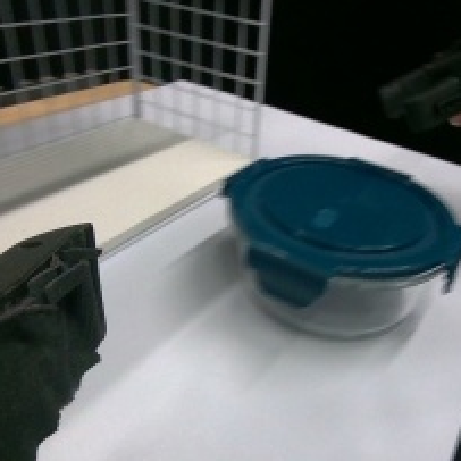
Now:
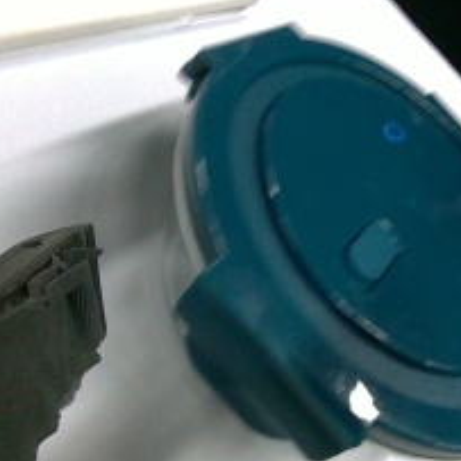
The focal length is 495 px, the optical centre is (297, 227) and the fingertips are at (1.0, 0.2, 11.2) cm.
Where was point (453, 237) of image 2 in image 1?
[369, 202]
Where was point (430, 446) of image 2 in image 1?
[380, 273]
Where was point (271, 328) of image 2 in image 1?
[279, 249]
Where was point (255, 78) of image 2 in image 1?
[253, 180]
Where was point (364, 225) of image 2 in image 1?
[317, 210]
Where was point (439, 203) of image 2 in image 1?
[361, 195]
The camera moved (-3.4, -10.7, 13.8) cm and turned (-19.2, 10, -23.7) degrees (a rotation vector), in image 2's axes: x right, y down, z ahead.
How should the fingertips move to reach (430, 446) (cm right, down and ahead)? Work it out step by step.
In image 1: (380, 273)
Lens distortion: small
Without the rotation = (380, 273) rotated by (19.2, -10, 23.7) degrees = (304, 122)
Disparity in y = 122 − 446 = -324 px
Pixels from centre = 122 − 227 = -105 px
Depth = (focal length × move down − pixels from centre × move ahead) / disparity = (495 × (-10.7) − (-105) × 13.8) / (-324) = (-5296.5 − (-1449)) / (-324) = -3847.5 / (-324) = 11.9 cm
Right of the camera = (x − centre x) × depth / focal length = (430 − 297) × 11.9 / 495 = 3.2 cm
Down from the camera = (y − centre y) × depth / focal length = (446 − 227) × 11.9 / 495 = 5.3 cm
From the fingertips = (right, down, depth) − fingertips = (3.2, 5.3, 11.9) − (1.0, 0.2, 11.2) = (2.2, 5.1, 0.7) cm
Would the fingertips close on that exact spot? no
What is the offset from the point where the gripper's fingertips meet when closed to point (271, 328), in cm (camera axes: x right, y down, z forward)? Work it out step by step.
In image 1: (279, 249)
Lens distortion: small
Without the rotation = (279, 249) rotated by (19.2, -10, 23.7) degrees = (218, 53)
Disparity in y = 53 − 328 = -275 px
Pixels from centre = 53 − 227 = -174 px
Depth = (focal length × move down − pixels from centre × move ahead) / disparity = (495 × (-10.7) − (-174) × 13.8) / (-275) = (-5296.5 − (-2401.2)) / (-275) = -2895.3 / (-275) = 10.5 cm
Right of the camera = (x − centre x) × depth / focal length = (271 − 297) × 10.5 / 495 = -0.6 cm
Down from the camera = (y − centre y) × depth / focal length = (328 − 227) × 10.5 / 495 = 2.1 cm
From the fingertips = (right, down, depth) − fingertips = (-0.6, 2.1, 10.5) − (1.0, 0.2, 11.2) = (-1.6, 1.9, -0.7) cm
Would the fingertips close on that exact spot? maybe
